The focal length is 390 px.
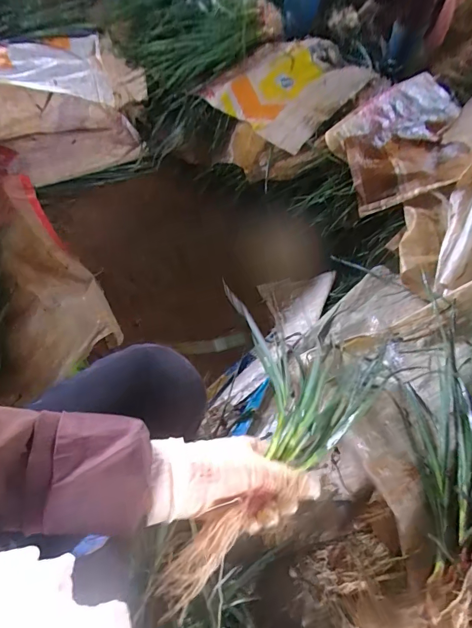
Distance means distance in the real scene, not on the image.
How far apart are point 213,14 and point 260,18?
7.50 inches

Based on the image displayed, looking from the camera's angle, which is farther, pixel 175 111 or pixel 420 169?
pixel 175 111

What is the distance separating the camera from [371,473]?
48.0 cm

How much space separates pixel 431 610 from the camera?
39.5 cm

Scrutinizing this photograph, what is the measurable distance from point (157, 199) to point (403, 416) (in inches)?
35.41

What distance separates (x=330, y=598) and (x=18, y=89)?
1242 mm

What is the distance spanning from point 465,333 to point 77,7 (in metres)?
1.49

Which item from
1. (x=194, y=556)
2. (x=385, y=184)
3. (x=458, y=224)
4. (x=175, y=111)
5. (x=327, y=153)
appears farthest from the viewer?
(x=175, y=111)

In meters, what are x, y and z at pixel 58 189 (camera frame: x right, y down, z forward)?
(-0.523, -0.367, 1.142)

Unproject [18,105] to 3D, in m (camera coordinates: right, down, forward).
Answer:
(-0.578, -0.555, 1.031)

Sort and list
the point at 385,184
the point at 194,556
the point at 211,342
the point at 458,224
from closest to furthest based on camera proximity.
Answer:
the point at 194,556 → the point at 211,342 → the point at 458,224 → the point at 385,184

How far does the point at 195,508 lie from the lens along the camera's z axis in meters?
0.32

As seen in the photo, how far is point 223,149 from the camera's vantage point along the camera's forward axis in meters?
1.10

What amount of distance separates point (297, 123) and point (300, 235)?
1.065 feet

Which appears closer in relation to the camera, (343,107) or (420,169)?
(420,169)

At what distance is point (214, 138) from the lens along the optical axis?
3.783 feet

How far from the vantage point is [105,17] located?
1.30 m

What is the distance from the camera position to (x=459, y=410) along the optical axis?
545 millimetres

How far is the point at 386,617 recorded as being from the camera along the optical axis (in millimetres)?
439

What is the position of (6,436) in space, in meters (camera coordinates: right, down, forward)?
(-0.172, 0.093, 0.291)

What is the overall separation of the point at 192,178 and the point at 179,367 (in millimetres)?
853

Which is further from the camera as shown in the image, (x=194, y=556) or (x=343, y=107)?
(x=343, y=107)

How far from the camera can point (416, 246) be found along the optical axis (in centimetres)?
83.8
